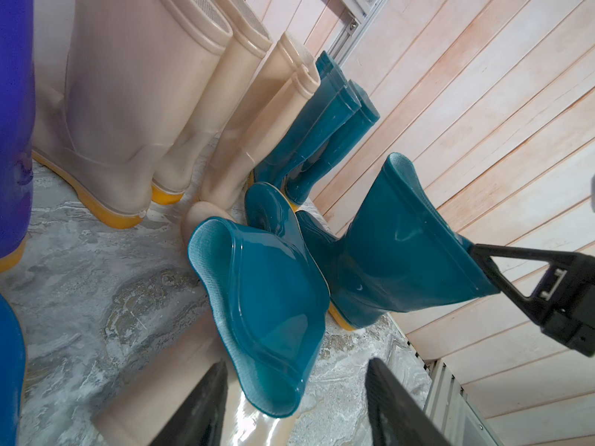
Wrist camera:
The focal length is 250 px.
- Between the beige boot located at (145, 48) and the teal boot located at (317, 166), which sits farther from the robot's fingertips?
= teal boot
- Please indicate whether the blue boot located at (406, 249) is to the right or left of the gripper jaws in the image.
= right
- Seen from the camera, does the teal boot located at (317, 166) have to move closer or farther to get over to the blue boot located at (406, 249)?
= closer
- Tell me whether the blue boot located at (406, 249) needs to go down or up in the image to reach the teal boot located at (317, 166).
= up
